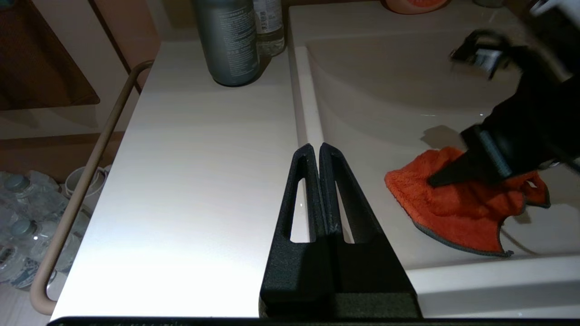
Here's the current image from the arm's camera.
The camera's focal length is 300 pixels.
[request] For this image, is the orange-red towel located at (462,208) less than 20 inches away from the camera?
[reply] Yes
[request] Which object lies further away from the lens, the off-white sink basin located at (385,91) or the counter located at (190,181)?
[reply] The off-white sink basin
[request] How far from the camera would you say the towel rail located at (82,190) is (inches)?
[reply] 14.3 inches
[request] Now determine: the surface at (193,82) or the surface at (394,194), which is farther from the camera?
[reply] The surface at (193,82)
